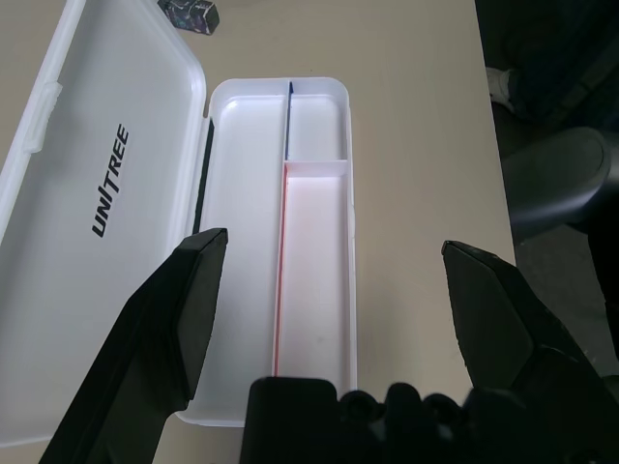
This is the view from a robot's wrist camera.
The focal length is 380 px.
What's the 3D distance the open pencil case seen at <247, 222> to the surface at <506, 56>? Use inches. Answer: 55.2 inches
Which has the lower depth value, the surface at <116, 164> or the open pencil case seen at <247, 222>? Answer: the surface at <116, 164>
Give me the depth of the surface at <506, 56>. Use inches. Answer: 50.2 inches
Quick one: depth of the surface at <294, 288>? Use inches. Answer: 7.8 inches
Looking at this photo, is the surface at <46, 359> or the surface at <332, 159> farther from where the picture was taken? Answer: the surface at <332, 159>
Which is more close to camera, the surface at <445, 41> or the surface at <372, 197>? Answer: the surface at <372, 197>
